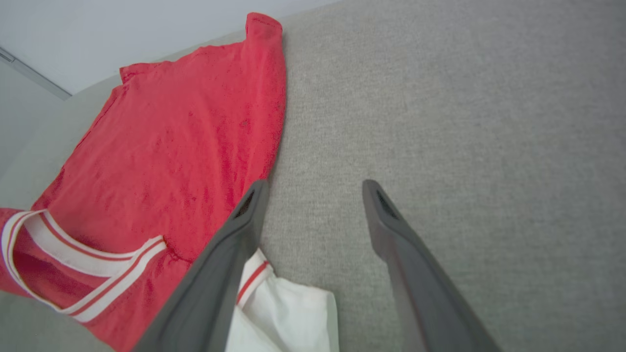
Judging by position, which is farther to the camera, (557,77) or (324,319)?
(557,77)

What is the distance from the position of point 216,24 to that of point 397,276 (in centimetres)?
65.8

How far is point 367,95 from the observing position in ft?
0.681

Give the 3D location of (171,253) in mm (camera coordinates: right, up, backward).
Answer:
(-113, -65, -191)

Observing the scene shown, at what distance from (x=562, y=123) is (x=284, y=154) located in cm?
19.7

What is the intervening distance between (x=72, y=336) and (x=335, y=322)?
242 millimetres

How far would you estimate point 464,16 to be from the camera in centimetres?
22.6

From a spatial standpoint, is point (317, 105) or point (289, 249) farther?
point (317, 105)

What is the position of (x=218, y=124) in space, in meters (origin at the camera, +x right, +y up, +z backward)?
(-0.098, 0.051, -0.250)

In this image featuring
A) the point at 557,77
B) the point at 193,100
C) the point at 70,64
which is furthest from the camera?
the point at 70,64

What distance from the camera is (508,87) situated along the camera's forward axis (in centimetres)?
17.3

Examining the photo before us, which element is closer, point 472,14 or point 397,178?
point 397,178

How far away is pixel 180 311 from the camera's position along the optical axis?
5.7cm

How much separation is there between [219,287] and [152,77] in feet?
1.384

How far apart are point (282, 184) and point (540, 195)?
0.168 meters

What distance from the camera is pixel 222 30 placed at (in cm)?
55.6

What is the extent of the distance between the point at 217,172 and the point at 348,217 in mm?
125

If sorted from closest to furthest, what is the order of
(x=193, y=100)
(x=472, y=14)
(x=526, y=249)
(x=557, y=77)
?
(x=526, y=249) < (x=557, y=77) < (x=472, y=14) < (x=193, y=100)

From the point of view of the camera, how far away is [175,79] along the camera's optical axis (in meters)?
0.340

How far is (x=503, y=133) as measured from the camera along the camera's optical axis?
158 mm

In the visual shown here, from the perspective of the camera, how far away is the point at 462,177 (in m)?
0.153

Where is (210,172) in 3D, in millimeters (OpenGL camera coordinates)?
(-94, 1, -222)

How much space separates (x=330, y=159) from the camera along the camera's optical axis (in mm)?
187
